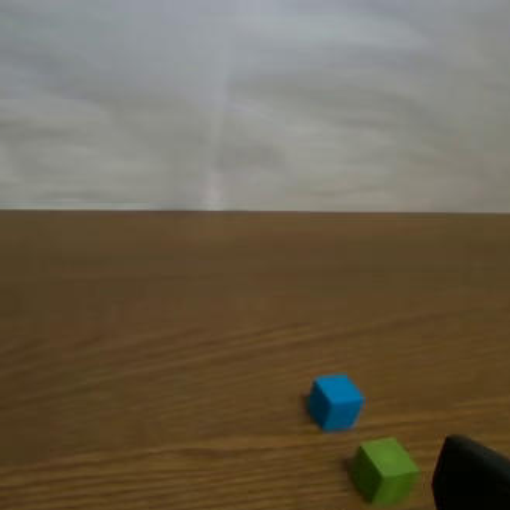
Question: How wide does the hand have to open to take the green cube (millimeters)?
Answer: 39 millimetres

